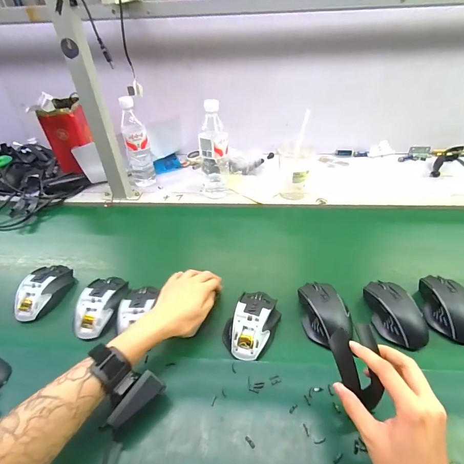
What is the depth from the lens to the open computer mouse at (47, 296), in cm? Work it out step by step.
Edge pixels: (16, 320), (68, 267)
Actual span across the view: about 13.3 cm
Span in the image = sqrt((68 - 16)^2 + (320 - 267)^2) = 74 px
Focal length: about 300 px
Depth = focal length * actual span / span in the image = 300 * 13.3 / 74 = 53.9 cm
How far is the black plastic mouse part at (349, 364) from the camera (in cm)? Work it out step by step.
Edge pixels: (341, 328), (370, 411)
Actual span across the view: about 9.9 cm
Span in the image = sqrt((370 - 341)^2 + (411 - 328)^2) = 88 px
Depth = focal length * actual span / span in the image = 300 * 9.9 / 88 = 33.8 cm
